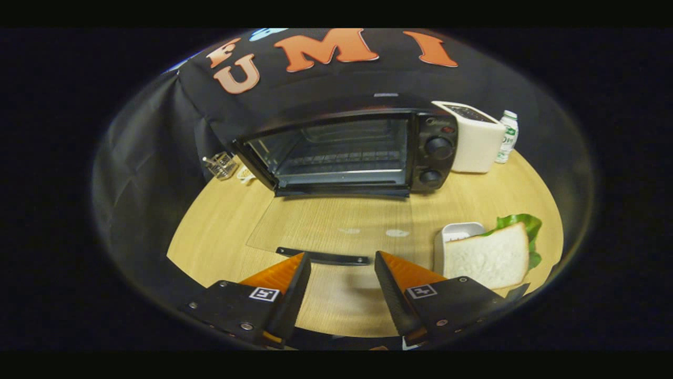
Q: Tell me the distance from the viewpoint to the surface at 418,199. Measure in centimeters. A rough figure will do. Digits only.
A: 31
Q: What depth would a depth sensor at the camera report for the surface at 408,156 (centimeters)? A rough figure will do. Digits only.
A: 23
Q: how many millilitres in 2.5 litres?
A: 2.5 litres is 2,500 millilitres.
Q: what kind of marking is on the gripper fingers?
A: Black and white square fiducial-style tags
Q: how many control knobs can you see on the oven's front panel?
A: Two
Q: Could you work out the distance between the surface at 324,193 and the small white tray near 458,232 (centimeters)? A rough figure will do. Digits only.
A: 27
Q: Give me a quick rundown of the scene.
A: A wrist or hand-held gripper view looks over a light wood table with a black toaster oven at the back. A sandwich with lettuce sits by a white dish on the right, with a white appliance and a bottle behind it. Dark material covers the background, with large colored letters on it.
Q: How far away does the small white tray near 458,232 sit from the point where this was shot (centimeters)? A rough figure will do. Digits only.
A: 23
